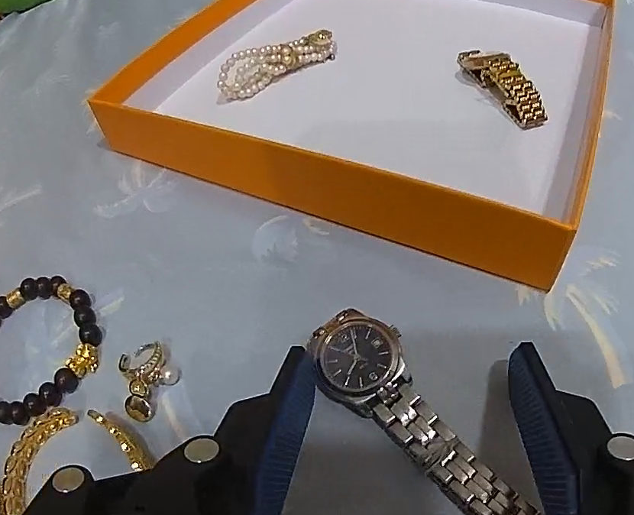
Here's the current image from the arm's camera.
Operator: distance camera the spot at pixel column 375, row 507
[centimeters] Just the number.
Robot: 10.8
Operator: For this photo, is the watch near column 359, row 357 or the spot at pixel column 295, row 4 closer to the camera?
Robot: watch near column 359, row 357
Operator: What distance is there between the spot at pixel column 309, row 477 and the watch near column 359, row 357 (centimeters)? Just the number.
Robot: 3.5
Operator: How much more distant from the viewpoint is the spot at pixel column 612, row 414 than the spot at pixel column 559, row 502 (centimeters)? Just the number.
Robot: 3.9
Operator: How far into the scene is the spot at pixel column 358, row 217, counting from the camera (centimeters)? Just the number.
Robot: 15.5
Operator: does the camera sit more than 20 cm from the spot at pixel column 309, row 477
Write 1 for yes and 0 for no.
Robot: 0
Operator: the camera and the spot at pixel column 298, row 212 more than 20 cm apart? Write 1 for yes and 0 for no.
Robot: 0
